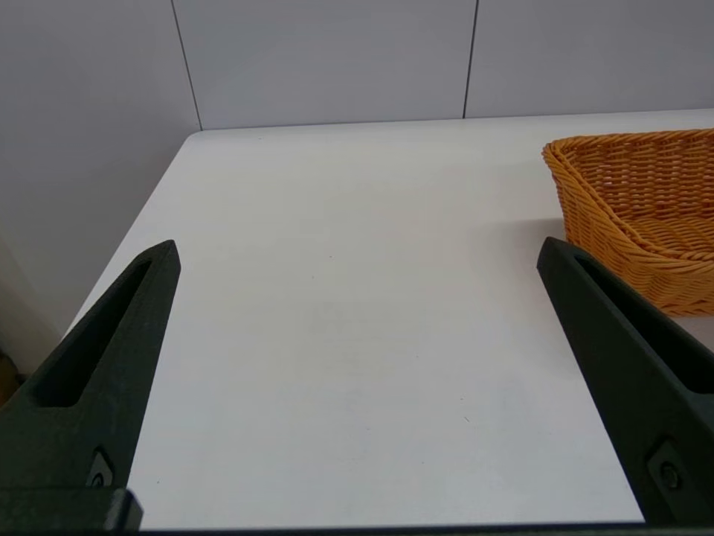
Tell me the distance from the camera to pixel (428, 341). In cm, please. -> Approx. 38.8 cm.
Please tell me the depth of pixel (166, 45) as seen from the camera. In cm, please. -> Approx. 62.4 cm.
How far is pixel (166, 45) from pixel (239, 196) in cm? -> Approx. 25.3 cm.
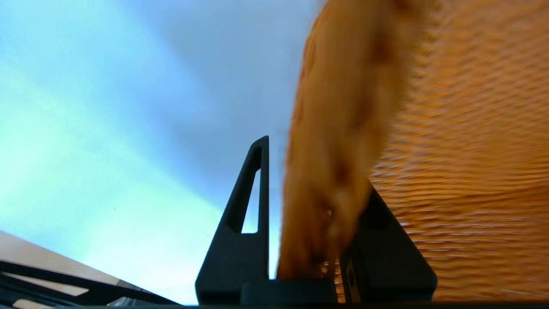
Tell me the distance from the camera to pixel (1, 178). In cm, please. -> Approx. 17.8 cm.
Please tell me the depth of pixel (89, 126) as seen from the camera. In cm, please. -> Approx. 16.7 cm.
How far is pixel (1, 178) from pixel (163, 42) in cm? -> Approx. 14.3 cm.
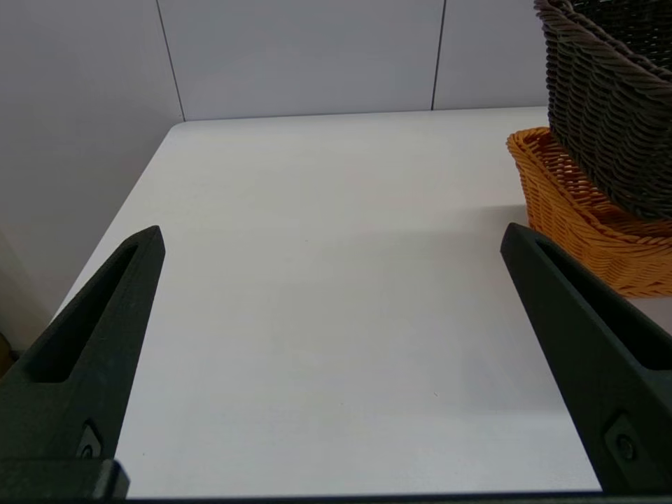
Tell me the distance from the camera to pixel (589, 110). In cm, please. -> Approx. 32.8 cm.
Please tell me the depth of pixel (199, 295) as seen from the camera. In cm, please. -> Approx. 40.8 cm.
How far is pixel (589, 110) from pixel (446, 162) in cm? -> Approx. 26.7 cm.
